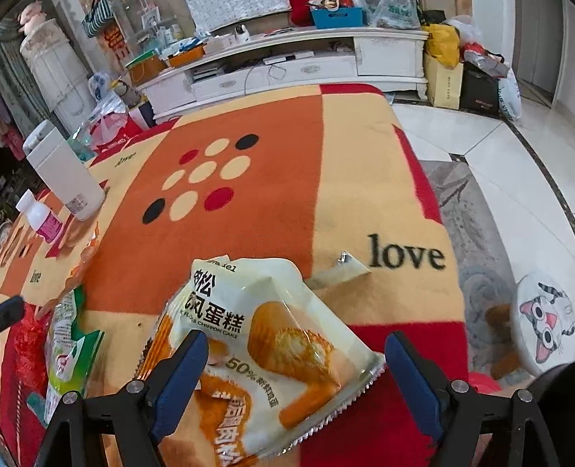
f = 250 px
Question: Which would the camera see as farther away: the small torn cream scrap seen at (342,270) or the white cabinet seen at (291,64)?
Answer: the white cabinet

Question: How far back from the lens is the spot at (202,317)? Round it.
Answer: 11 centimeters

Question: What's the z-distance of the spot at (312,185) from the camera? Round it.
Answer: 22 centimeters

Question: which one is more distant the spot at (234,370) or the spot at (495,144)
Answer: the spot at (495,144)

Question: Is the separation between the spot at (225,65) and the camera under 100 centimeters? (Y/N)
Answer: N

